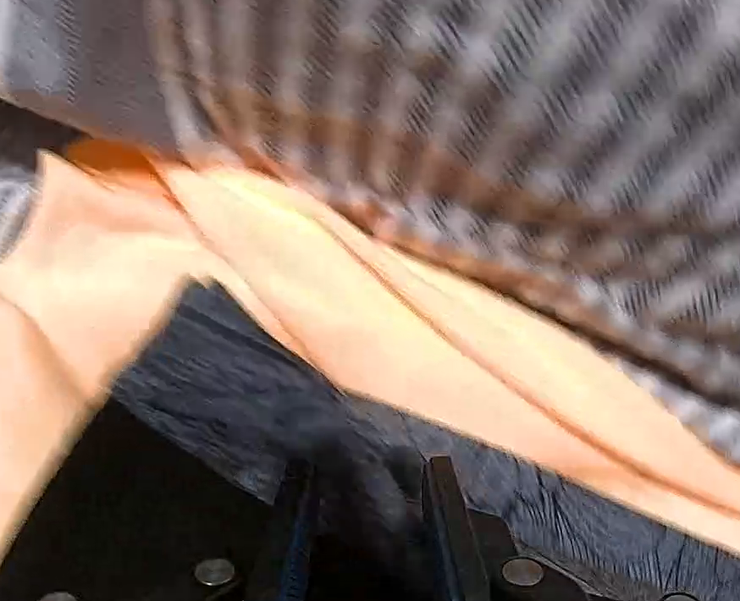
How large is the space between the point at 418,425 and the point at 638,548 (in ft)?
0.302

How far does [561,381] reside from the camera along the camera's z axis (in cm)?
15.1

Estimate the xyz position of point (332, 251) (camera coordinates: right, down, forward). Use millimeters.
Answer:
(-11, -14, 149)

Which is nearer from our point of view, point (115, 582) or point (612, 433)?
point (115, 582)

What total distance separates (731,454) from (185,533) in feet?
0.582

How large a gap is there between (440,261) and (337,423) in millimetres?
54

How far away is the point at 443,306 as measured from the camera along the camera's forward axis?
15.1cm

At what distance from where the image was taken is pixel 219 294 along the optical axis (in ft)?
0.481

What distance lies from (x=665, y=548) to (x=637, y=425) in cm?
5.0

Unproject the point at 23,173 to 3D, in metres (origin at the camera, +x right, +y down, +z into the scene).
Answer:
(-0.123, -0.047, 0.152)

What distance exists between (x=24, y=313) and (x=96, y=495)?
6.3 centimetres

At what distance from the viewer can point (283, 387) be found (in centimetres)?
14.2

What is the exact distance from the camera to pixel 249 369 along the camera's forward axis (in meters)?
0.141

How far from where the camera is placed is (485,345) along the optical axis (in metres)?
0.151

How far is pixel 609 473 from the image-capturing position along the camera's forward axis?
0.490 ft

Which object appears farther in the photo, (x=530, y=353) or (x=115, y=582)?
(x=530, y=353)

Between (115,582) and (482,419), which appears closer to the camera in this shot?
(115,582)

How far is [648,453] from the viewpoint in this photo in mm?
149

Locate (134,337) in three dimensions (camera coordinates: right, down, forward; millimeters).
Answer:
(-68, 10, 139)

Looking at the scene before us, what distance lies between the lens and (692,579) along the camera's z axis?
147 mm

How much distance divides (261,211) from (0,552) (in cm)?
12.6
